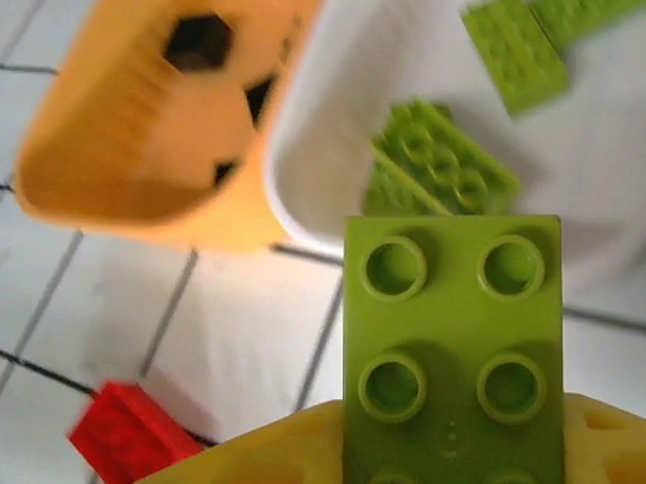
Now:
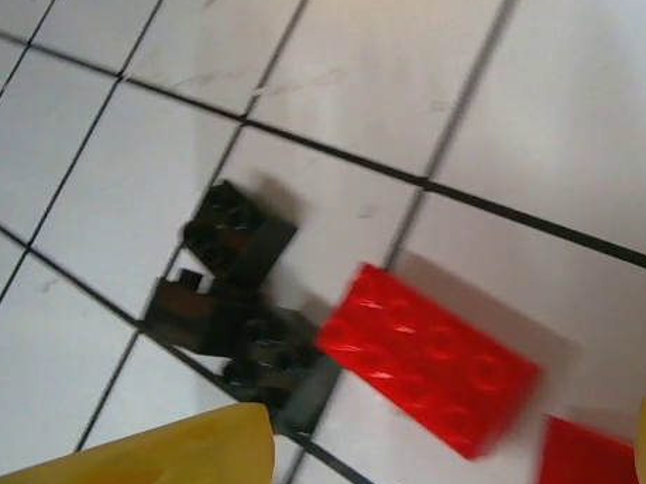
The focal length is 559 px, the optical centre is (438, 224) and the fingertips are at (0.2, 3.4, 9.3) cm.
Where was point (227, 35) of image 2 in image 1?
[113, 324]
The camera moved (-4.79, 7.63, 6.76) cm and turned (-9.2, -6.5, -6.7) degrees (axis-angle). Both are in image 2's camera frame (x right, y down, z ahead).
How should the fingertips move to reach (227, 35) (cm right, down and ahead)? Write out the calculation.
In image 1: (113, 324)
Lens distortion: small
Corrected for the turn = (113, 324) rotated by (9.2, 6.5, 6.7) degrees = (192, 198)
Parallax in y = 198 - 35 = 163 px
Pixels from centre = 198 - 224 = -26 px
Depth = (focal length * move down - pixels from centre * move ahead) / parallax = (559 * 7.63 - (-26) * 6.76) / 163 = (4265.17 - (-175.76)) / 163 = 4440.93 / 163 = 27.2 cm
Right of the camera = (x - centre x) * depth / focal length = (227 - 438) * 27.2 / 559 = -10.3 cm
Down from the camera = (y - centre y) * depth / focal length = (35 - 224) * 27.2 / 559 = -9.2 cm
From the fingertips = (right, down, depth) - fingertips = (-10.3, -9.2, 27.2) - (0.2, 3.4, 9.3) = (-10.5, -12.6, 17.9) cm
If I closed now, would that point be between the fingertips? no
